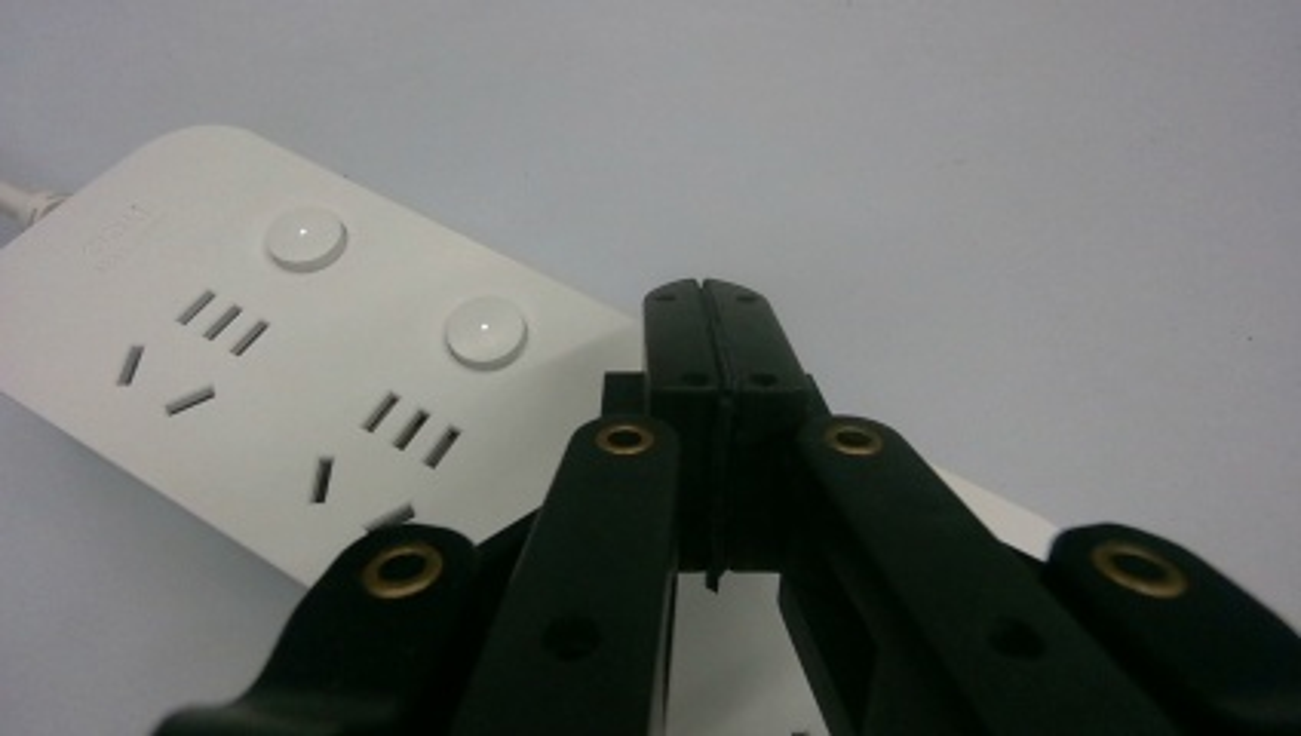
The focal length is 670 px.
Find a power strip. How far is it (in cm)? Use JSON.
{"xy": [323, 366], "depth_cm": 11.7}
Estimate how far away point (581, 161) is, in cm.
19.2
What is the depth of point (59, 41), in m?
0.205
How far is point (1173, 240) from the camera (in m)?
0.190
